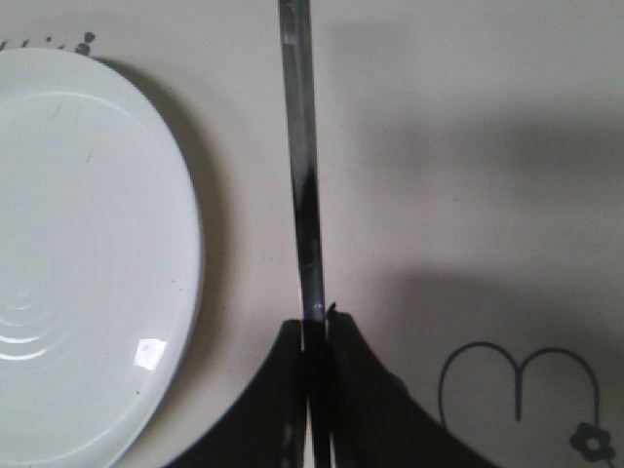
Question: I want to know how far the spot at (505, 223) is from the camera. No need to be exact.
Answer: 16 cm from the camera.

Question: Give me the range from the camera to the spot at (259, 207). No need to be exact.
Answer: About 19 cm.

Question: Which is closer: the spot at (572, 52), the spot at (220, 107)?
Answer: The spot at (572, 52) is nearer.

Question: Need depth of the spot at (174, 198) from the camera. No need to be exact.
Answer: 18 cm.

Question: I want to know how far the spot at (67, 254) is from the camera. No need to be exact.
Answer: It's roughly 20 cm from the lens.

